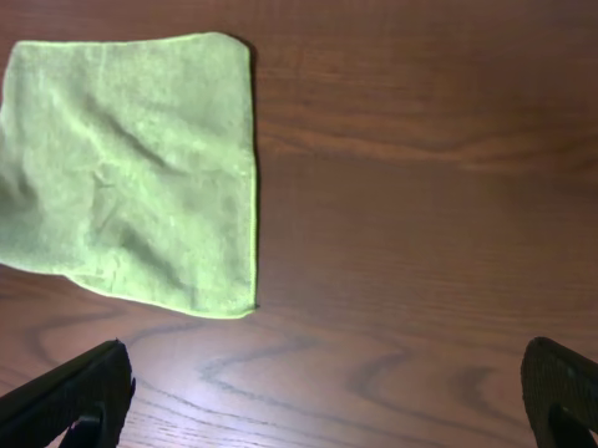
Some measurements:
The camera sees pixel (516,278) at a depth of 14 inches.
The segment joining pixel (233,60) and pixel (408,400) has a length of 15 inches.
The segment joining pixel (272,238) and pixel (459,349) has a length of 8 inches.
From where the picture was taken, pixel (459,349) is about 14 inches away.
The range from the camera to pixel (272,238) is 16 inches.
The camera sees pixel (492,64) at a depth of 15 inches.
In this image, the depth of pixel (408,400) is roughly 14 inches.
